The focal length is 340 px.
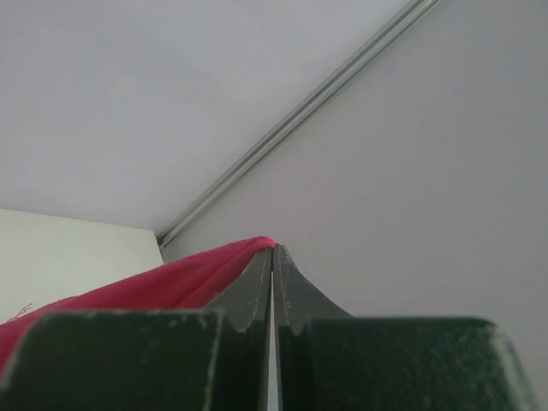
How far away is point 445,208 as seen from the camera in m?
0.564

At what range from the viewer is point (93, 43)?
0.427 m

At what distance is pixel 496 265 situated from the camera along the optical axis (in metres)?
0.520

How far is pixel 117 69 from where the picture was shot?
0.469 meters

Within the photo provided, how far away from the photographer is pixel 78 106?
1.597 feet

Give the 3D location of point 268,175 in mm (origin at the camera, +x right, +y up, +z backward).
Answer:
(-15, 78, -745)

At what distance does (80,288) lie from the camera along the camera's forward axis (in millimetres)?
595

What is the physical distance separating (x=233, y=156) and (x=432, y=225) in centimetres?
43.0

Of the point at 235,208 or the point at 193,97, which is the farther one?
the point at 235,208

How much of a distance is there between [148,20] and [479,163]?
546 millimetres

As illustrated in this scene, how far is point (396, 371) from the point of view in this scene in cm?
3.0

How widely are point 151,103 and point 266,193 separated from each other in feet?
0.999

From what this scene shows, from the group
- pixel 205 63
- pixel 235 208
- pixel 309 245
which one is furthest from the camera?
pixel 235 208

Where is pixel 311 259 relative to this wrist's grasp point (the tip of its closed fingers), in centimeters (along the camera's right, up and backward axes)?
(7.3, -8.0, -51.6)

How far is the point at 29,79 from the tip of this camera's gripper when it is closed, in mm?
461

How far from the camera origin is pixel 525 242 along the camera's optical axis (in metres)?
0.507

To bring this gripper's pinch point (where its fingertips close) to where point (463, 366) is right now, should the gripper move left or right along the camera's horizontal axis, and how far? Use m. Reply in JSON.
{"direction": "right", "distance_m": 0.019}

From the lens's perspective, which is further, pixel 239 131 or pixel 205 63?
pixel 239 131

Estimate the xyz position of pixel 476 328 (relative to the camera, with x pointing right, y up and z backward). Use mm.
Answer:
(20, -12, -32)

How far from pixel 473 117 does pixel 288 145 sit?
350 millimetres

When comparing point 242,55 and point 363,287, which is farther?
point 363,287

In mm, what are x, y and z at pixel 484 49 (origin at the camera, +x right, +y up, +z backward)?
(357, 275, -565)

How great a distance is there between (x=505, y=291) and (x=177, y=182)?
0.641m

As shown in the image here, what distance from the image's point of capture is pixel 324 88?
0.676 meters

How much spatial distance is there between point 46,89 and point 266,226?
1.481 ft

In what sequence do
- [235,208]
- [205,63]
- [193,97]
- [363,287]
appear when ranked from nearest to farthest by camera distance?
[205,63] < [193,97] < [363,287] < [235,208]

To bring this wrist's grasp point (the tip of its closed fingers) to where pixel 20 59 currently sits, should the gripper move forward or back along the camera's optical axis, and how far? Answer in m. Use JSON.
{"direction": "forward", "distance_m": 0.256}
